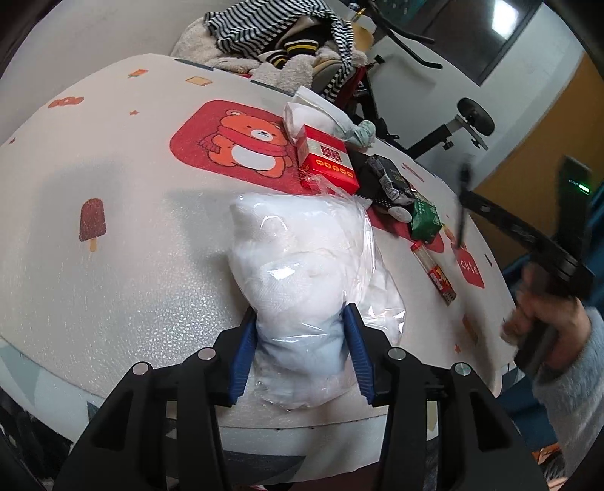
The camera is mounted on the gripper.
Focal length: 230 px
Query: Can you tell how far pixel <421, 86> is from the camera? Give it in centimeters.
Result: ~89.9 centimeters.
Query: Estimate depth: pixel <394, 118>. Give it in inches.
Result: ~42.5 inches.
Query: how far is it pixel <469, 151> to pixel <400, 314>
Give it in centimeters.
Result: ~125.3 centimeters.
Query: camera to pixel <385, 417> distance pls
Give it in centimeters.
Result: ~12.3 centimeters.
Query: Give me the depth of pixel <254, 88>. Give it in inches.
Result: ~13.7 inches.
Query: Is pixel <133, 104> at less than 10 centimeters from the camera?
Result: No.
